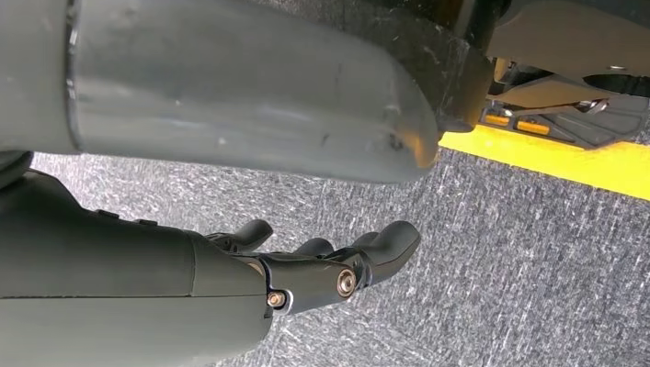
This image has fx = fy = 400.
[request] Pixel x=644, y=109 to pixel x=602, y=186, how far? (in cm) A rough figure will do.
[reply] 9 cm
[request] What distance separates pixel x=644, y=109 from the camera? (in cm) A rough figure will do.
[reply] 44 cm
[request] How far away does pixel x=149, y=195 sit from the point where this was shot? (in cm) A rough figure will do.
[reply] 102 cm
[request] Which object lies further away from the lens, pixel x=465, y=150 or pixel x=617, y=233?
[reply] pixel x=465, y=150
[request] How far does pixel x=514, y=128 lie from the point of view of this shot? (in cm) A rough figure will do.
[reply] 50 cm
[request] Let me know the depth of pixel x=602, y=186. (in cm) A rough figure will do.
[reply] 47 cm
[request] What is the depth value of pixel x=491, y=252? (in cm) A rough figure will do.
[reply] 53 cm
